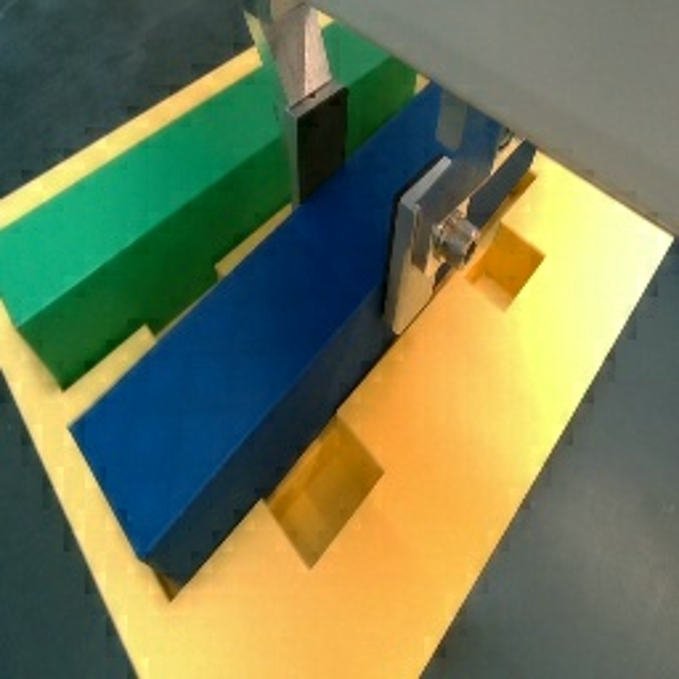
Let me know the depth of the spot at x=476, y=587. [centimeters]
Depth: 16.7 centimeters.
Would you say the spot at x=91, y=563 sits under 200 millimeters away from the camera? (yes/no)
Yes
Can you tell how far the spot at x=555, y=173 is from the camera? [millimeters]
Roughly 197 millimeters from the viewpoint.
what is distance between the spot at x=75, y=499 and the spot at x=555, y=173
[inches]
Just about 8.8 inches.
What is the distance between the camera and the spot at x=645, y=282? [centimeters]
16.7 centimeters, roughly.
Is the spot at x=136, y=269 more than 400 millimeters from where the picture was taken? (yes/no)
No
